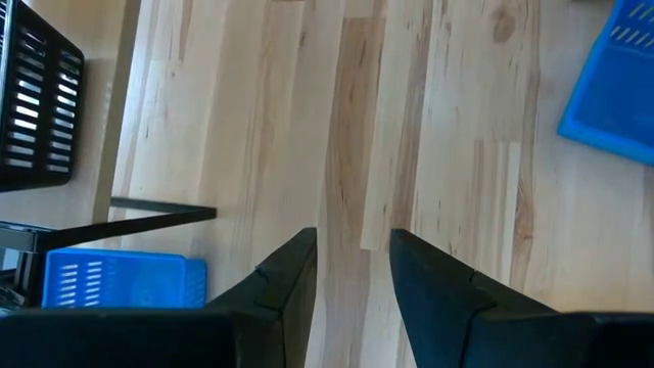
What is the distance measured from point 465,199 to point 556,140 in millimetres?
95

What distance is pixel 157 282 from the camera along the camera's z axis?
0.357 metres

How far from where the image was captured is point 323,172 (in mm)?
335

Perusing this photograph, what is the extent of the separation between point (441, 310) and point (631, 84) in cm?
34.2

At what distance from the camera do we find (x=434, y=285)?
7.3 cm

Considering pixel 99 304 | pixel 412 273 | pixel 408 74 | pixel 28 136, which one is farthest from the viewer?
pixel 99 304

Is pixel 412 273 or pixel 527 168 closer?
pixel 412 273

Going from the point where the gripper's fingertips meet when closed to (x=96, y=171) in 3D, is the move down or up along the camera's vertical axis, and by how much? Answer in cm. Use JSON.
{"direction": "up", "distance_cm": 2.9}

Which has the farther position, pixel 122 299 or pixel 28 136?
pixel 122 299

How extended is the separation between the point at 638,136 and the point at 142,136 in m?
0.491

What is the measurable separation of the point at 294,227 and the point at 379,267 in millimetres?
92

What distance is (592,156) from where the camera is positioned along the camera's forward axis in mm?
288

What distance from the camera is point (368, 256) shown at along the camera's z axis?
12.53 inches

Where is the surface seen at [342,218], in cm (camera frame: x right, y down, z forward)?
(1.3, 3.1, 32.6)

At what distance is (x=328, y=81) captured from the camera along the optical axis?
0.342 m

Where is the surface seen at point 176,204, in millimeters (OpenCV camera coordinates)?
(-169, 20, 363)

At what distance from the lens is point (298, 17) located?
0.355 metres

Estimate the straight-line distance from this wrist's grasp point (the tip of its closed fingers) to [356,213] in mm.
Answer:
216

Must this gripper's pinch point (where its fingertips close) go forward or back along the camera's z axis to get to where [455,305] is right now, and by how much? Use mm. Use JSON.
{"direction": "back", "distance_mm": 45}

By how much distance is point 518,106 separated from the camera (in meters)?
0.304

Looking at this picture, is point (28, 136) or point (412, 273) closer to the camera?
point (412, 273)

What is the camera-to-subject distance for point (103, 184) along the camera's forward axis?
21.4 cm

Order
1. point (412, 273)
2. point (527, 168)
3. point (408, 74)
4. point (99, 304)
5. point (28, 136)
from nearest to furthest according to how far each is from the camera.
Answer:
point (412, 273), point (28, 136), point (527, 168), point (408, 74), point (99, 304)

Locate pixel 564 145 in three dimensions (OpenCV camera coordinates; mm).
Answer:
(210, -37, 293)

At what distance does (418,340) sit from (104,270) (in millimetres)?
395

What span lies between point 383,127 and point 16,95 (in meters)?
0.267

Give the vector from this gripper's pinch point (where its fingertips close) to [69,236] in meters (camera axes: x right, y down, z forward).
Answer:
(-0.159, 0.009, 0.078)
